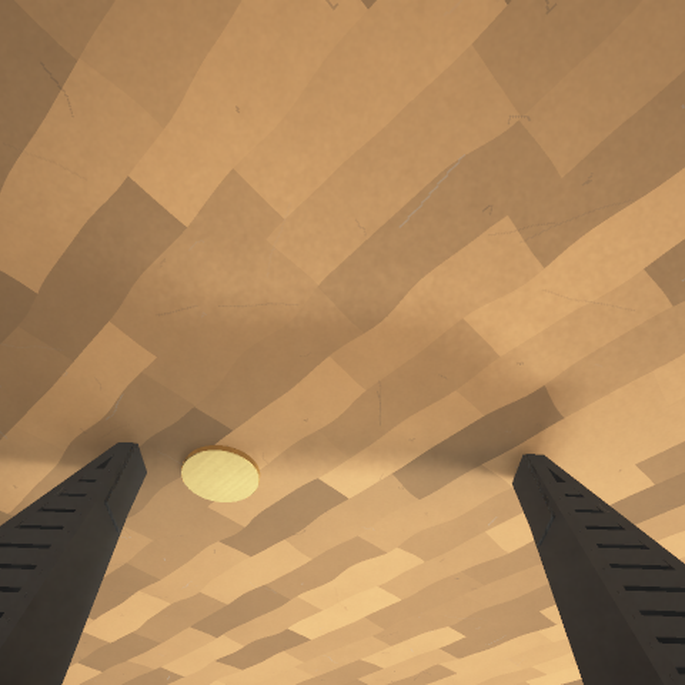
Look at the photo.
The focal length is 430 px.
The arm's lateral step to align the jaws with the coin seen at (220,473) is 1.1 inches left.
